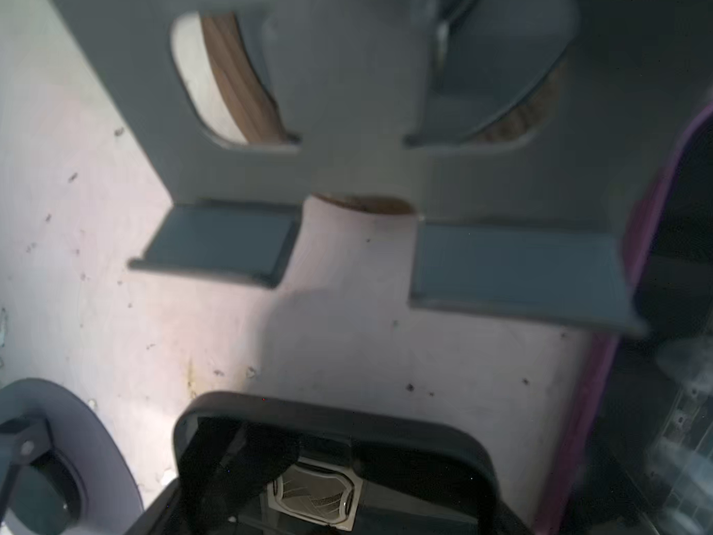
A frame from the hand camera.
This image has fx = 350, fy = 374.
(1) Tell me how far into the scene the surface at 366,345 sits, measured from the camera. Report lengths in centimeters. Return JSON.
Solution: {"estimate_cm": 9.4}
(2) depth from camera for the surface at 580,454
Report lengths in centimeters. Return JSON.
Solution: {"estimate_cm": 8.2}
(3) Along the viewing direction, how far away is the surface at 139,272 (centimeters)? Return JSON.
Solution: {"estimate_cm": 10.3}
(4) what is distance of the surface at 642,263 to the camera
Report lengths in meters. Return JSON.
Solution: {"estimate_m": 0.075}
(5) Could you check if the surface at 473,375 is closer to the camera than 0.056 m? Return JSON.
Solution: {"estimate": false}
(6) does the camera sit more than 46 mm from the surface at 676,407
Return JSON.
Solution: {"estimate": true}
